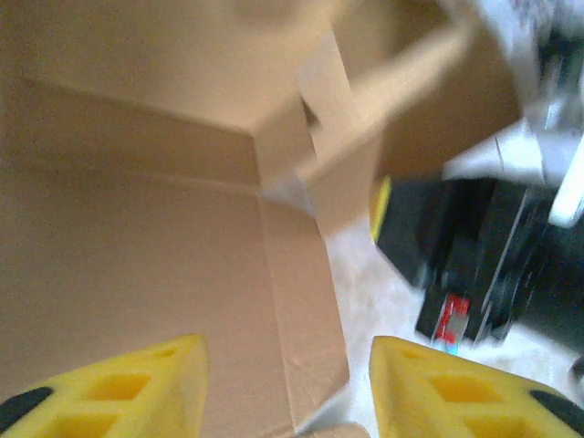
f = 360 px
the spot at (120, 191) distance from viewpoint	0.203 m.
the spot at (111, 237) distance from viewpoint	0.193 m.
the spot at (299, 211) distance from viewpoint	0.267 m.
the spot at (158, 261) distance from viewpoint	0.202 m.
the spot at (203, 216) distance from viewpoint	0.225 m.
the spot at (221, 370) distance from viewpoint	0.201 m.
